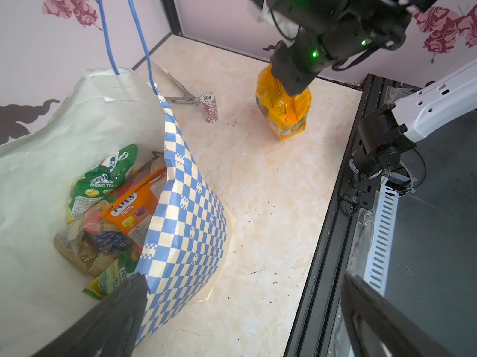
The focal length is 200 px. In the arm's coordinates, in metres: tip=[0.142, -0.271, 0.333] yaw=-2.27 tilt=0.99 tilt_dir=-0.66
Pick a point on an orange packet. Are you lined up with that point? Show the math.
Orange packet: at (130, 208)
Going straight down, the gripper lands at: (249, 293)
Offset right in the image ~ -0.172 m
Offset up in the image ~ 0.102 m
Image right, in the arm's axes = (cos(yaw), sin(yaw)) = (cos(-2.27), sin(-2.27)) = (-0.644, -0.765)
Image up, in the arm's axes = (-sin(yaw), cos(yaw)) = (0.765, -0.644)
Move = offset right * image right + offset up * image up = -0.172 * (-0.644, -0.765) + 0.102 * (0.765, -0.644) = (0.189, 0.066) m
Goal = tip + move = (0.142, -0.271) + (0.189, 0.066) = (0.331, -0.205) m
Length of the move = sqrt(0.189**2 + 0.066**2) = 0.200 m
Lined up (within 0.02 m)? 0.200 >= 0.02, so no
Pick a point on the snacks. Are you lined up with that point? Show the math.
Snacks: at (96, 236)
Going straight down, the gripper lands at: (249, 293)
Offset right in the image ~ -0.234 m
Offset up in the image ~ 0.071 m
Image right, in the arm's axes = (cos(yaw), sin(yaw)) = (cos(-2.27), sin(-2.27)) = (-0.644, -0.765)
Image up, in the arm's axes = (-sin(yaw), cos(yaw)) = (0.765, -0.644)
Move = offset right * image right + offset up * image up = -0.234 * (-0.644, -0.765) + 0.071 * (0.765, -0.644) = (0.205, 0.133) m
Goal = tip + move = (0.142, -0.271) + (0.205, 0.133) = (0.347, -0.138) m
Length of the move = sqrt(0.205**2 + 0.133**2) = 0.244 m
Lined up (within 0.02 m)? 0.244 >= 0.02, so no
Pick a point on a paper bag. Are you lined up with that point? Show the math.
Paper bag: at (187, 223)
Going straight down, the gripper lands at: (249, 293)
Offset right in the image ~ -0.058 m
Offset up in the image ~ 0.056 m
Image right, in the arm's axes = (cos(yaw), sin(yaw)) = (cos(-2.27), sin(-2.27)) = (-0.644, -0.765)
Image up, in the arm's axes = (-sin(yaw), cos(yaw)) = (0.765, -0.644)
Move = offset right * image right + offset up * image up = -0.058 * (-0.644, -0.765) + 0.056 * (0.765, -0.644) = (0.080, 0.008) m
Goal = tip + move = (0.142, -0.271) + (0.080, 0.008) = (0.222, -0.263) m
Length of the move = sqrt(0.080**2 + 0.008**2) = 0.080 m
Lined up (within 0.02 m)? 0.080 >= 0.02, so no
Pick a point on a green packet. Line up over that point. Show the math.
Green packet: at (99, 183)
Going straight down, the gripper lands at: (249, 293)
Offset right in the image ~ -0.239 m
Offset up in the image ~ 0.146 m
Image right, in the arm's axes = (cos(yaw), sin(yaw)) = (cos(-2.27), sin(-2.27)) = (-0.644, -0.765)
Image up, in the arm's axes = (-sin(yaw), cos(yaw)) = (0.765, -0.644)
Move = offset right * image right + offset up * image up = -0.239 * (-0.644, -0.765) + 0.146 * (0.765, -0.644) = (0.266, 0.089) m
Goal = tip + move = (0.142, -0.271) + (0.266, 0.089) = (0.408, -0.182) m
Length of the move = sqrt(0.266**2 + 0.089**2) = 0.280 m
Already lined up (within 0.02 m)? 0.280 >= 0.02, so no
